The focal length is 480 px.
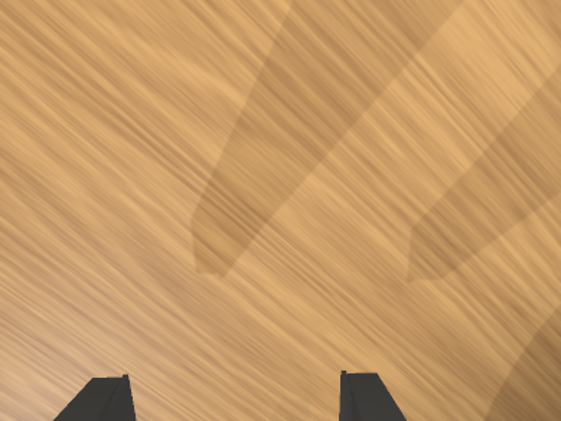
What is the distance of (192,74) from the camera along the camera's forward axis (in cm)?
10.2

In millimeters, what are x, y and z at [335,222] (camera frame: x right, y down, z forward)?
(13, 3, 112)

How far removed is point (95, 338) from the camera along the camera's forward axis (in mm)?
124

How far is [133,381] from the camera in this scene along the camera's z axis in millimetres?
129

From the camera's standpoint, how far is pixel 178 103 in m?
0.104

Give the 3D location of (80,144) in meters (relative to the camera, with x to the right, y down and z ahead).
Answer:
(-0.044, -0.014, 0.107)

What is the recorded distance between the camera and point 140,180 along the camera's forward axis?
0.359 ft

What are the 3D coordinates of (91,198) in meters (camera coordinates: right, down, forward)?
(-0.043, -0.003, 0.111)

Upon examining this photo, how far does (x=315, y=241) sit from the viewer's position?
11.3 centimetres

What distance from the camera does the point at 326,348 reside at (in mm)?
123

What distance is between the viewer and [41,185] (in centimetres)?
11.0

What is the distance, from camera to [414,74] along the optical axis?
0.330ft

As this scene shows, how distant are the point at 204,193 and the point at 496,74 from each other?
66 mm
